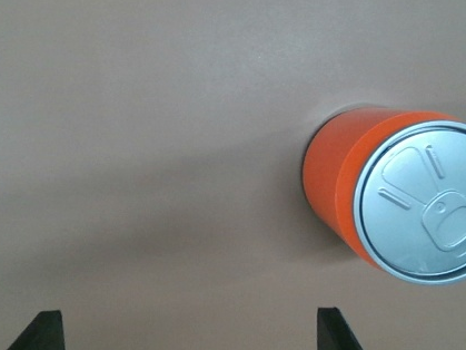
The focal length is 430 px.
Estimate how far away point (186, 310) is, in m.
0.645
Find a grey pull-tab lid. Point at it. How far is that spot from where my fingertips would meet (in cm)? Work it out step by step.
Where the fingertips would meet: pixel (191, 314), depth ≈ 16.4 cm
Grey pull-tab lid: pixel (437, 194), depth ≈ 41.7 cm
Forward = object depth − fingertip depth = 41.7 − 16.4 = 25.3 cm
Right of the fingertips ≈ 22.3 cm
Down from the fingertips ≈ -2.4 cm
Distance = √(forward² + right² + down²) = √(25.3² + 22.3² + (-2.4)²) = 33.8 cm
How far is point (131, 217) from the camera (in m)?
0.626
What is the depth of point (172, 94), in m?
0.604
